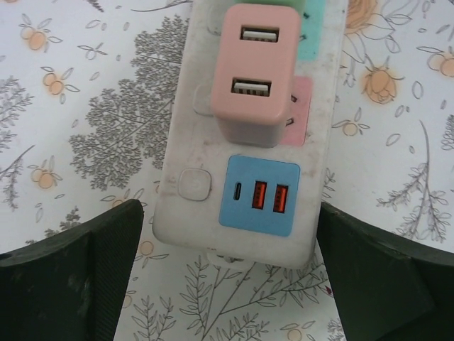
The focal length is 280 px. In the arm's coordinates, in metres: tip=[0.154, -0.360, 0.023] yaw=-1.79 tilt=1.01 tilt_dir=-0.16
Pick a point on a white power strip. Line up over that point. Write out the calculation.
White power strip: pixel (193, 187)
Where the gripper would land: (226, 206)
Offset right in the picture: about -0.012 m
Offset up in the picture: about 0.008 m
Picture right, in the arm's axes = (cos(yaw), sin(yaw)) = (cos(-1.79), sin(-1.79)) = (-0.217, -0.976)
Picture up, in the arm's axes = (-sin(yaw), cos(yaw)) = (0.976, -0.217)
Move = offset right * picture right + offset up * picture up = -0.012 * (-0.217, -0.976) + 0.008 * (0.976, -0.217) = (0.010, 0.010) m
New position = tip + move = (0.154, -0.360) + (0.010, 0.010) = (0.164, -0.350) m
Length of the move = sqrt(0.010^2 + 0.010^2) = 0.014 m
Lined up to begin with (within 0.02 m)? 0.014 < 0.02, so yes
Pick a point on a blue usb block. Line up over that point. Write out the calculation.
Blue usb block: pixel (260, 187)
Where the gripper would land: (226, 206)
Offset right in the picture: about 0.018 m
Offset up in the picture: about 0.008 m
Picture right, in the arm's axes = (cos(yaw), sin(yaw)) = (cos(-1.79), sin(-1.79)) = (-0.217, -0.976)
Picture up, in the arm's axes = (-sin(yaw), cos(yaw)) = (0.976, -0.217)
Move = offset right * picture right + offset up * picture up = 0.018 * (-0.217, -0.976) + 0.008 * (0.976, -0.217) = (0.004, -0.019) m
New position = tip + move = (0.154, -0.360) + (0.004, -0.019) = (0.158, -0.379) m
Length of the move = sqrt(0.004^2 + (-0.019)^2) = 0.019 m
Lined up to begin with (within 0.02 m)? 0.019 < 0.02, so yes
